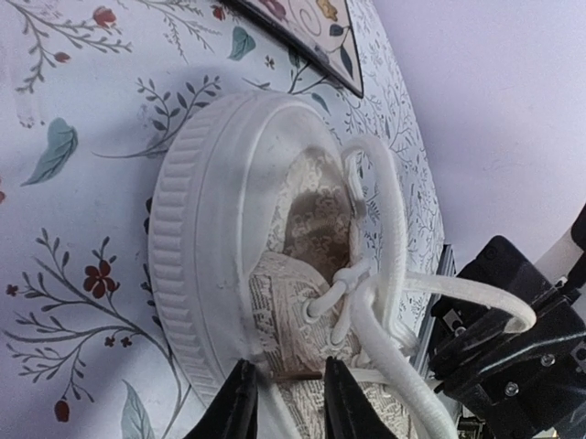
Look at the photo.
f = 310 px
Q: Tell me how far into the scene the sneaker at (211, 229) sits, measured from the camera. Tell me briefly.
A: That's 9.1 centimeters.
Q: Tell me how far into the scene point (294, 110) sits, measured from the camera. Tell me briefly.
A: That's 11.4 centimeters.
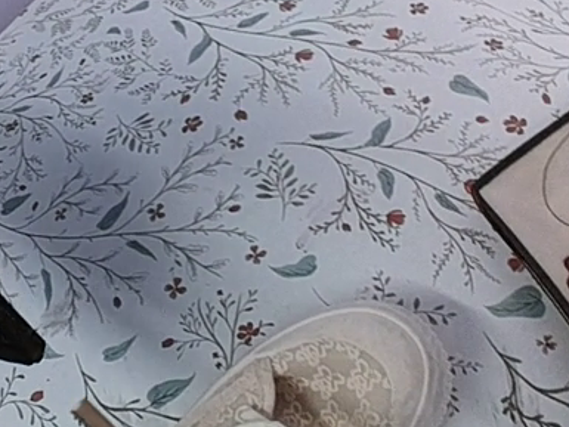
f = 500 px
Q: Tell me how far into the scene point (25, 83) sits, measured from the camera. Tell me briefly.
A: That's 47.9 centimeters.
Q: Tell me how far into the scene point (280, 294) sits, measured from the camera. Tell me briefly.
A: That's 29.0 centimeters.
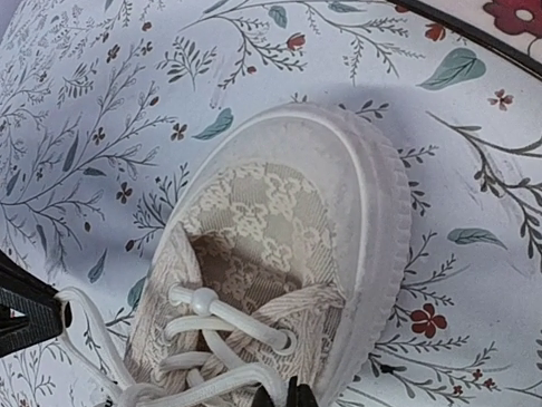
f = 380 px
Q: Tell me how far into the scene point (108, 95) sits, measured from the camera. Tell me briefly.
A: That's 27.2 centimeters.
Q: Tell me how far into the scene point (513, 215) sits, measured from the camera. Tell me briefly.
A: That's 13.3 centimeters.
